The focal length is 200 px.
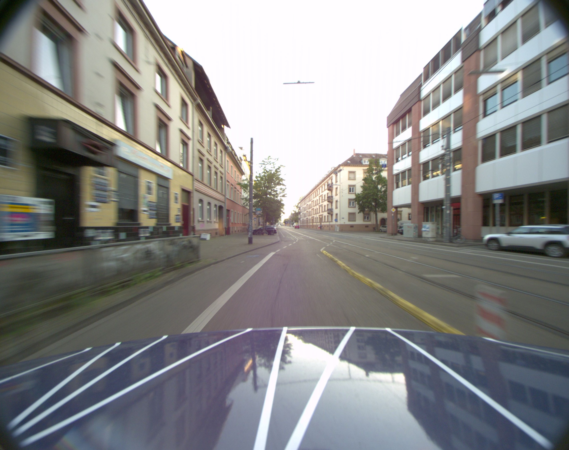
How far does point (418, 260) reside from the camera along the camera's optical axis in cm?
893

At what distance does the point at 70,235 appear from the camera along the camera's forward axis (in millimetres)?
6402

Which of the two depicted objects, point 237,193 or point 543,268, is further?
point 237,193

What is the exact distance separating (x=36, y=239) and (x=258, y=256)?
301 inches

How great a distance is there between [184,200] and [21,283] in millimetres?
13284

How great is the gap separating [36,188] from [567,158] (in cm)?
2230

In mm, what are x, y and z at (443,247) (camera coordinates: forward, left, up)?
(14384, -11390, -1479)

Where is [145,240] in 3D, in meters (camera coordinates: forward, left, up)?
(9.73, 6.81, -0.67)

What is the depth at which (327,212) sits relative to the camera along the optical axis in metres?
58.1

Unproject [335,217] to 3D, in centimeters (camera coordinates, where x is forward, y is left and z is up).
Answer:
(4958, -1249, 238)

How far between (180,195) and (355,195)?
39735 mm

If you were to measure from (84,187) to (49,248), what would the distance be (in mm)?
2134

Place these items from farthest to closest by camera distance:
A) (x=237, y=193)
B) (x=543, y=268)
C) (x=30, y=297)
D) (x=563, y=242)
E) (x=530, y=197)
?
(x=237, y=193)
(x=530, y=197)
(x=563, y=242)
(x=543, y=268)
(x=30, y=297)

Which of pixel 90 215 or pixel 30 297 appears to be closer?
pixel 30 297

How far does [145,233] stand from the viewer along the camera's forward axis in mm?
9732

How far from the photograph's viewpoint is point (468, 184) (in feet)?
51.5

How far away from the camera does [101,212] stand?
7.36 meters

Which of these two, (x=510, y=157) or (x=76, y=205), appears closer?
(x=76, y=205)

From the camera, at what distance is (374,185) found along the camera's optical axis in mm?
39343

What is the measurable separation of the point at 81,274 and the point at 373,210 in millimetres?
42285

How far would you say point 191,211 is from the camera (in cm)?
1520

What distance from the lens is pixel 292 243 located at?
1786 centimetres

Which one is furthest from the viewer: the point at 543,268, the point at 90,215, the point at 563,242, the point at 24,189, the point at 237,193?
the point at 237,193
